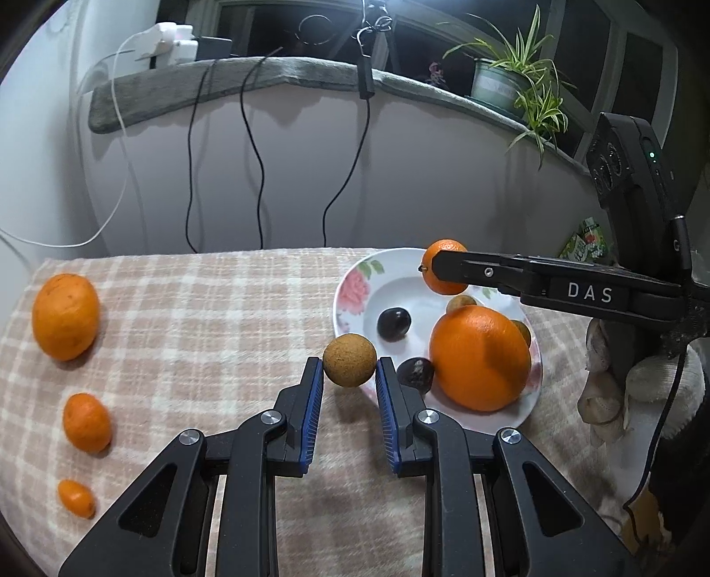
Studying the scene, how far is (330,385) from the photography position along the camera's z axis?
17.9 cm

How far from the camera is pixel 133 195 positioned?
320 mm

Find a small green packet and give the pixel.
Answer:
(585,239)

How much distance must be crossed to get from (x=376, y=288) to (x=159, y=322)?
0.182 meters

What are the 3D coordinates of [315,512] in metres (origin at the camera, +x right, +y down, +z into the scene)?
(-0.019, 0.123, 0.117)

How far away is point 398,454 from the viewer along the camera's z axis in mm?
68

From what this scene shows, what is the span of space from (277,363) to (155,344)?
9.8cm

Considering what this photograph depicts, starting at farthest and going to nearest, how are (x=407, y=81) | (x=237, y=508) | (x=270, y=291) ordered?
1. (x=407, y=81)
2. (x=270, y=291)
3. (x=237, y=508)

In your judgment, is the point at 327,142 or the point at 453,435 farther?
the point at 327,142

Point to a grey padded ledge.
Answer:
[266, 75]

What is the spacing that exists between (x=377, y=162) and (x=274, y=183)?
16.7cm

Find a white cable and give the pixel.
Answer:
(120, 118)

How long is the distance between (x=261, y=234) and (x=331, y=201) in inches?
5.25

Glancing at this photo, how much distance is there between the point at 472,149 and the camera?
1.324ft

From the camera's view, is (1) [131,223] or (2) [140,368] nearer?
(2) [140,368]

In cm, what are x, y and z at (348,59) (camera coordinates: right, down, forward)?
(-0.2, -36.2, 30.4)

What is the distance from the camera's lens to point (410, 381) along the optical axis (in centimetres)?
16.1

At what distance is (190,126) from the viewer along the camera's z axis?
0.277 m

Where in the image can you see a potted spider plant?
(510,75)

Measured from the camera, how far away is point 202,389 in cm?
15.5

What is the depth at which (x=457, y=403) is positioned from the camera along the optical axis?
0.530ft
